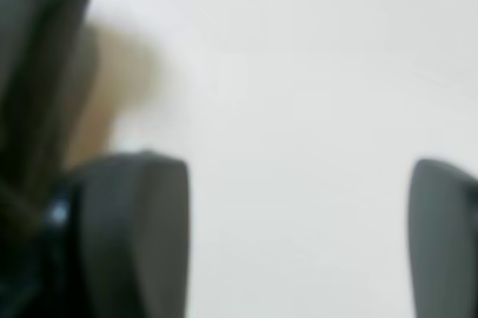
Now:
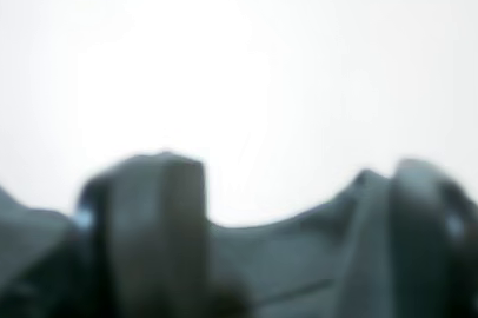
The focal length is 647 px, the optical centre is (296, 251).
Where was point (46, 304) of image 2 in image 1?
on the gripper
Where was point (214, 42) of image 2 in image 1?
out of view
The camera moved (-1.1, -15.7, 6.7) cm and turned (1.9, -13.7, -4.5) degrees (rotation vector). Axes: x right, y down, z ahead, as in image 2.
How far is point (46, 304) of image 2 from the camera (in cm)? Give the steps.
In image 1: it moves with the camera, so can't triangulate
Depth ≈ 8.3 cm
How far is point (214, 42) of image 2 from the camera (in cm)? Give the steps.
In image 1: out of view, so can't triangulate
Depth ≈ 21.1 cm
